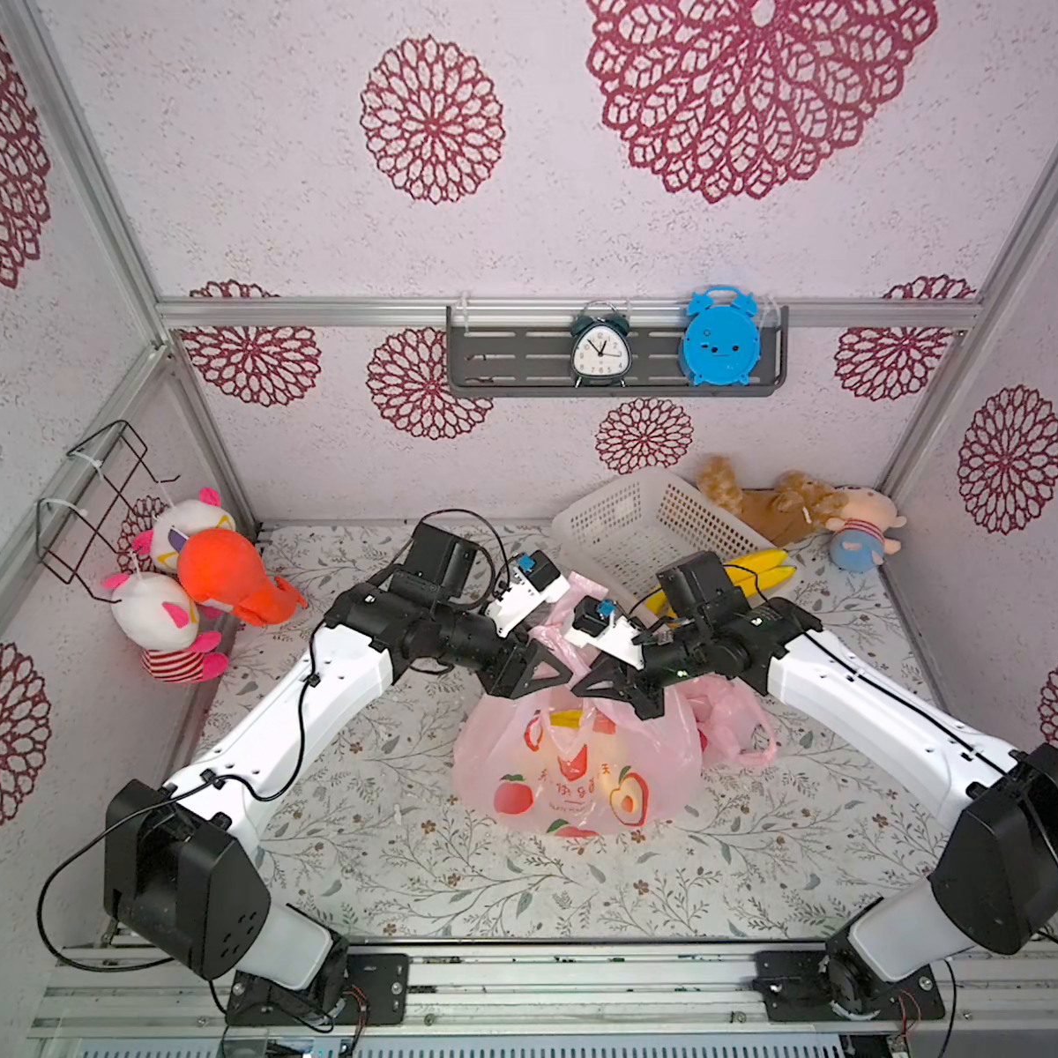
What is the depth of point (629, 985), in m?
0.772
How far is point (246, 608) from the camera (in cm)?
94.0
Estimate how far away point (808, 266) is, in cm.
91.8
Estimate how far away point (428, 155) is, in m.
0.809
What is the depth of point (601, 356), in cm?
91.8
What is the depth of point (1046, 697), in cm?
87.5
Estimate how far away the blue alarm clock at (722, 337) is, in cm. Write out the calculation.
Edge pixels: (684, 337), (761, 337)
Actual size ≈ 10.7 cm
Apparent size = 761 - 684 = 77 px
Focal length ≈ 660 px
Depth = focal length × actual size / apparent size = 660 × 10.7 / 77 = 91.7 cm
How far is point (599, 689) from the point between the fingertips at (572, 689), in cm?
3.2
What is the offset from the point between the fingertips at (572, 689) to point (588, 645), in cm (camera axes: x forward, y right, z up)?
-8.2, 1.2, 5.9
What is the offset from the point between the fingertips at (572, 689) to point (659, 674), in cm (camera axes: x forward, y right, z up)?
-7.8, 8.7, 2.9
